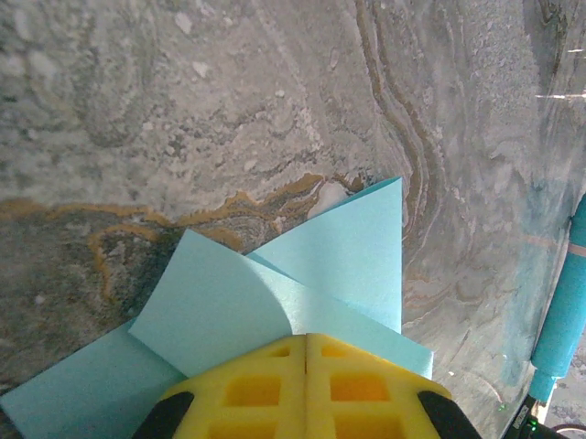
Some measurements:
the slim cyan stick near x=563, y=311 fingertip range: 0.389m
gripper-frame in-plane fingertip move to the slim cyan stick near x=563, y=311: 0.270m to the right, then 0.171m down
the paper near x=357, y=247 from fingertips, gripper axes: 0.015m to the right, then 0.022m up, then 0.017m forward
